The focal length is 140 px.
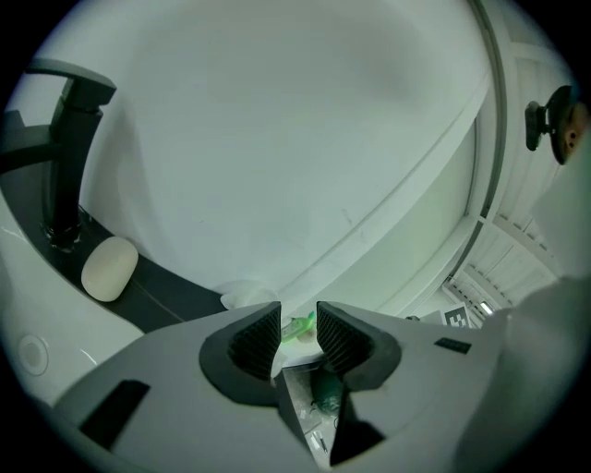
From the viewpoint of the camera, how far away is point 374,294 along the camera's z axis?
3.180 feet

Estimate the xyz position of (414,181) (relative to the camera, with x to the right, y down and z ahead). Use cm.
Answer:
(25.6, -11.8, 24.1)

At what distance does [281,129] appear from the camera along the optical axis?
0.134m

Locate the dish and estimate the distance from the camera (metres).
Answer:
[242,296], 0.235 metres

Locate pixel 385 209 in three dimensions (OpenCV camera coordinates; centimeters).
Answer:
(17.9, -5.3, 25.2)

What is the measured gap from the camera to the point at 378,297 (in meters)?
1.070

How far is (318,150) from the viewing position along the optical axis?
6.28 inches

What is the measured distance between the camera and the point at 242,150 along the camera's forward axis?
133mm

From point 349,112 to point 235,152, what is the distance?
0.503 feet

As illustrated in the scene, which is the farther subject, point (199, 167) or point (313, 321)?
point (313, 321)

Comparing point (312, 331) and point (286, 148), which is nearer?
point (286, 148)

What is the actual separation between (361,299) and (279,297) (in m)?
0.860

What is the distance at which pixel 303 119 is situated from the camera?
0.134m

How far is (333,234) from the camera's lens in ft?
0.796

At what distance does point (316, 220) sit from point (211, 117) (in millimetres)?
189

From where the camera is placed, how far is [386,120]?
158 mm

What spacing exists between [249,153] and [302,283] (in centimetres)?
25.0

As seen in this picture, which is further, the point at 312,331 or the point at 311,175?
the point at 312,331
